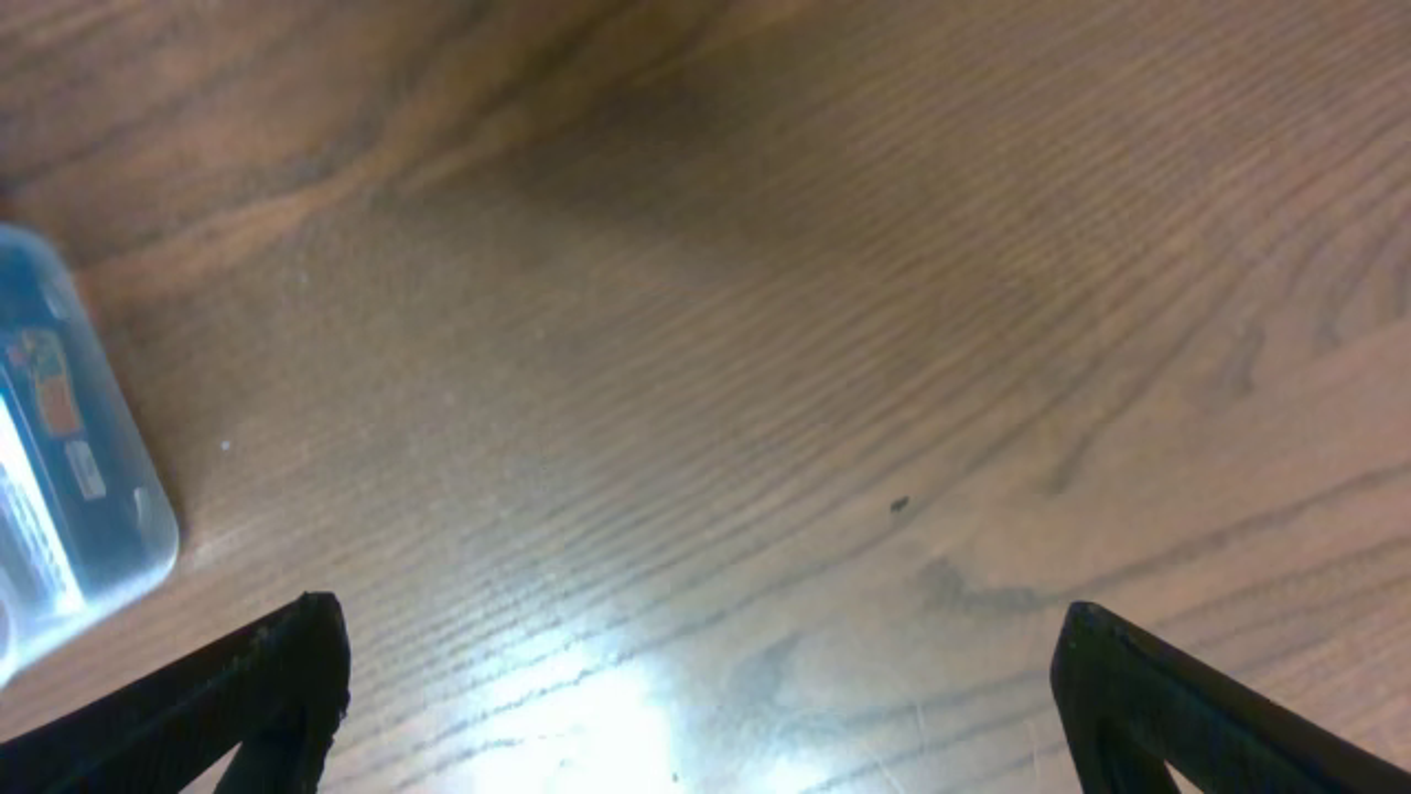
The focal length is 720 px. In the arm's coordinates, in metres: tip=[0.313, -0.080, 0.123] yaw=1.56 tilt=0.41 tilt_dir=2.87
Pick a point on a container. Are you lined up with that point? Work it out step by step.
Container: pixel (84, 508)
Going straight down, the gripper lands at: (654, 490)
Offset right in the image ≈ -0.151 m
Offset up in the image ≈ 0.001 m
Image right, in the arm's axes = (cos(yaw), sin(yaw)) = (cos(1.56), sin(1.56)) = (0.011, 1.000)
Image up, in the arm's axes = (-sin(yaw), cos(yaw)) = (-1.000, 0.011)
Move = offset right × image right + offset up × image up = -0.151 × (0.011, 1.000) + 0.001 × (-1.000, 0.011) = (-0.003, -0.151) m
Goal = tip + move = (0.313, -0.080) + (-0.003, -0.151) = (0.310, -0.231) m
Length of the move = √((-0.003)² + (-0.151)²) = 0.151 m
Lined up (within 0.02 m)? 0.151 ≥ 0.02, so no
